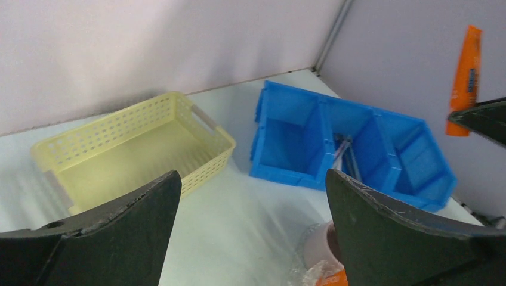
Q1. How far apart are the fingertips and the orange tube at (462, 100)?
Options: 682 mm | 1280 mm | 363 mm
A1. 363 mm

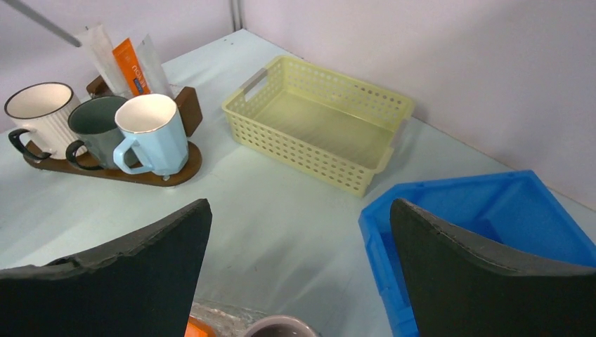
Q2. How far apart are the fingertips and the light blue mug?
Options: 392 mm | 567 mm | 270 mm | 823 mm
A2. 392 mm

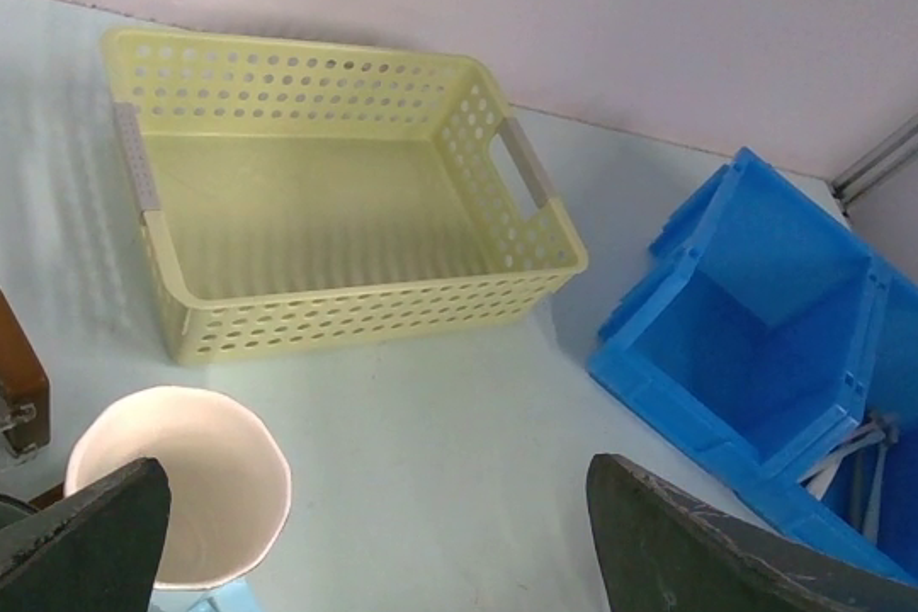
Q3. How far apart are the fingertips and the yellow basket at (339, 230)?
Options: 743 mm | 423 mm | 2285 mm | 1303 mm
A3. 423 mm

